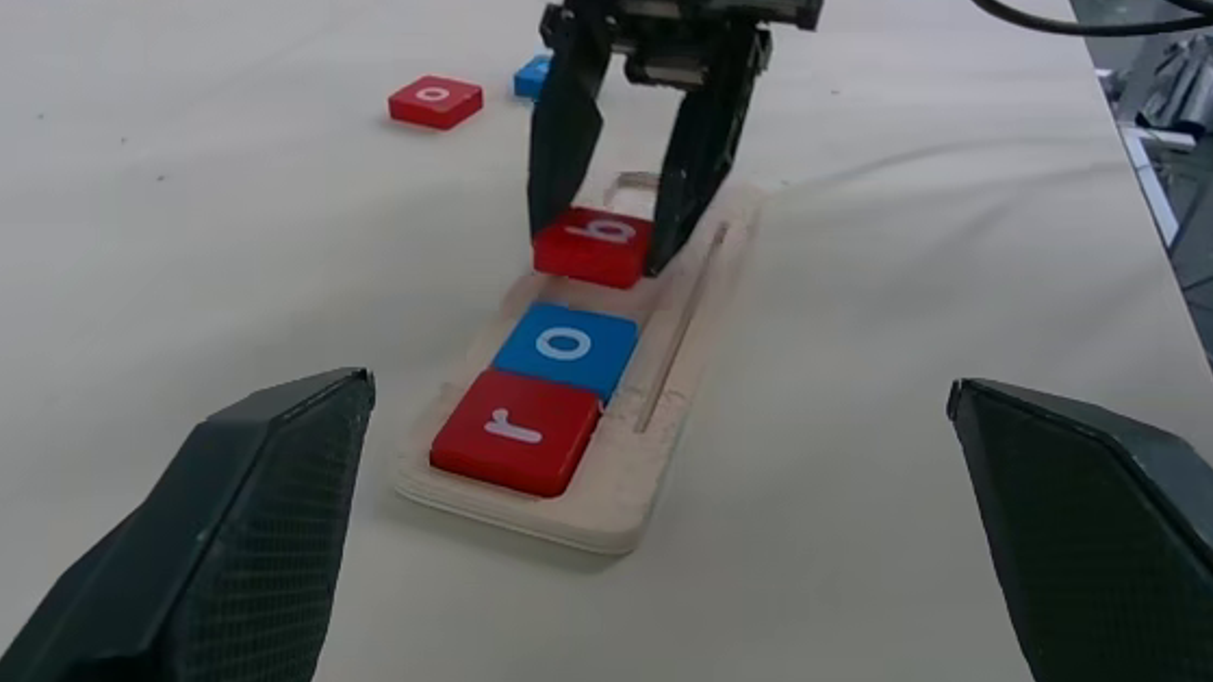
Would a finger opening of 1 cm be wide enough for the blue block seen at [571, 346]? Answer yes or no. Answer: No.
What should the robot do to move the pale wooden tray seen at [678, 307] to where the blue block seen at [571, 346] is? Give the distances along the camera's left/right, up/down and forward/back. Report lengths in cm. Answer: Left by 2.8 cm, down by 1.1 cm, back by 2.1 cm.
